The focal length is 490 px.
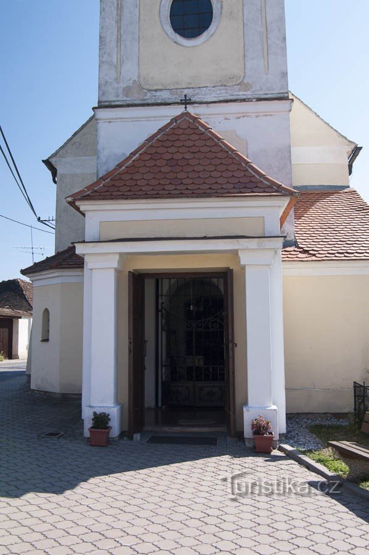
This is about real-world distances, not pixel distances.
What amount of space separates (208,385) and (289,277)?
3.29 meters

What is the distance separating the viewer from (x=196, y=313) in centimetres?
1248

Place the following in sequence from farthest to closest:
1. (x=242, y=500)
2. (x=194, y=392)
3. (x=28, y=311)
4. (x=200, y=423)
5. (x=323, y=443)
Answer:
(x=28, y=311), (x=194, y=392), (x=200, y=423), (x=323, y=443), (x=242, y=500)

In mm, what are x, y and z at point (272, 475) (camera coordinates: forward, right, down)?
(6531, 1174, 2640)

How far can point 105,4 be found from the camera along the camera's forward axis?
36.8 ft

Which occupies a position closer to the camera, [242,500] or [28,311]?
[242,500]

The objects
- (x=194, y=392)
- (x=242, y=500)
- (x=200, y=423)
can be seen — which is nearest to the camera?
(x=242, y=500)

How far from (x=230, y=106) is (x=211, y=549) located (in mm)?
8696

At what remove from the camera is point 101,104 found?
35.6 ft

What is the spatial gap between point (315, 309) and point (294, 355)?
3.76 ft

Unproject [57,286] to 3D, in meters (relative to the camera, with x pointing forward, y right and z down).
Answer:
(13.69, -3.55, 0.25)

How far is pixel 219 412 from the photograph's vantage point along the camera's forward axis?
11.1 m

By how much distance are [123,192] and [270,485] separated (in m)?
5.21

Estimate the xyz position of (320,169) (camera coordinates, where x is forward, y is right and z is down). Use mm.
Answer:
(15109, 4202, -3345)

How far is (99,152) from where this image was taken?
34.8 feet

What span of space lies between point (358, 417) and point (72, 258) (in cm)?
867

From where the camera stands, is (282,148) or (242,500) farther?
(282,148)

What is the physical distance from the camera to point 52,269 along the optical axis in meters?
13.6

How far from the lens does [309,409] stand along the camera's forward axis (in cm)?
1070

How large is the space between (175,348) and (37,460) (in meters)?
5.68

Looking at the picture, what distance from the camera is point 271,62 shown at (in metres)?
10.7

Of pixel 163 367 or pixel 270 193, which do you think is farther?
pixel 163 367

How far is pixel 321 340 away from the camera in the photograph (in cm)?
1091
